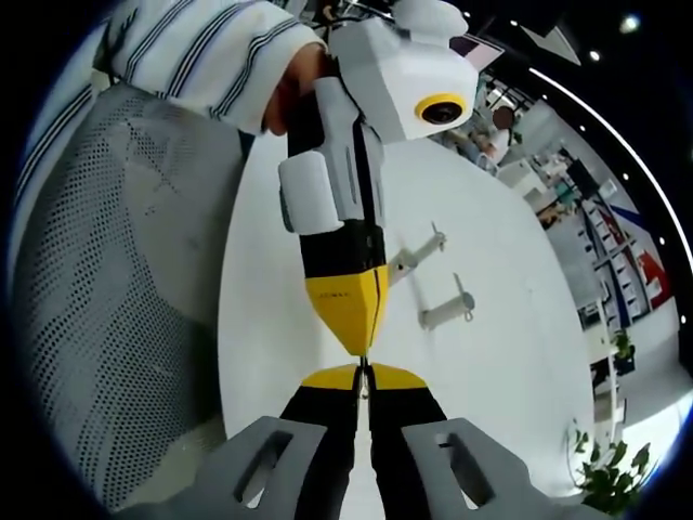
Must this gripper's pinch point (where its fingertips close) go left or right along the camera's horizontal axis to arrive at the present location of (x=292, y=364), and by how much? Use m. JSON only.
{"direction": "left", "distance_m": 0.057}

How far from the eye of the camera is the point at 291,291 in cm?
19.6

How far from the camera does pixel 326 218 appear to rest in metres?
0.089

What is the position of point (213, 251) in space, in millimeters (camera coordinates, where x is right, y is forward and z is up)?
(-136, 184, 11)

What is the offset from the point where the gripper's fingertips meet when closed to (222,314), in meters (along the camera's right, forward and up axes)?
(-0.114, 0.033, 0.020)

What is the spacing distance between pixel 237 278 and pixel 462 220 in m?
0.394

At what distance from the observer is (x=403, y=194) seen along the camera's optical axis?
0.352 meters

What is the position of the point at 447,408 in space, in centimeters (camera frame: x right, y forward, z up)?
(9.7, 20.0, -15.9)

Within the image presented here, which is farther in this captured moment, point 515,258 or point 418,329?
point 515,258

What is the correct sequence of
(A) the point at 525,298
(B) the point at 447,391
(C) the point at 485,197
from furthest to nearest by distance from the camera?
(C) the point at 485,197
(A) the point at 525,298
(B) the point at 447,391

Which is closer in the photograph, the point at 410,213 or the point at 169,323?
the point at 169,323

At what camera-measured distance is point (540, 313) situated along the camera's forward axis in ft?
1.338

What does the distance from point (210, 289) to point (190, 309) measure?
1.05 inches

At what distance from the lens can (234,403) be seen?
0.423 ft

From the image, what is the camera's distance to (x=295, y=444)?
0.145 ft

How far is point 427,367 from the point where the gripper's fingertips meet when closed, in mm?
123

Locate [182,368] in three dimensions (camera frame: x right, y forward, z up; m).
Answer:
(-0.145, 0.131, -0.086)

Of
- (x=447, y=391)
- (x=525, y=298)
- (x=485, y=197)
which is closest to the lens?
(x=447, y=391)

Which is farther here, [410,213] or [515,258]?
[515,258]

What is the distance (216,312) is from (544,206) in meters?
4.313

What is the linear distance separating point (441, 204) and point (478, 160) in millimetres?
1922

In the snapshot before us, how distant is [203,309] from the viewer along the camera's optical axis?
0.160m

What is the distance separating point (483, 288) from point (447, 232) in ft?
0.362

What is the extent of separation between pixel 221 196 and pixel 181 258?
0.084 metres

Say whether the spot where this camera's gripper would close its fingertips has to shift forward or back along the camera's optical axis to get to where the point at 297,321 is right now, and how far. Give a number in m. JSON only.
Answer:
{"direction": "forward", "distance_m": 0.060}

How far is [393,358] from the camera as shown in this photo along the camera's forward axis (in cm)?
20.6

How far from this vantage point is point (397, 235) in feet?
0.968
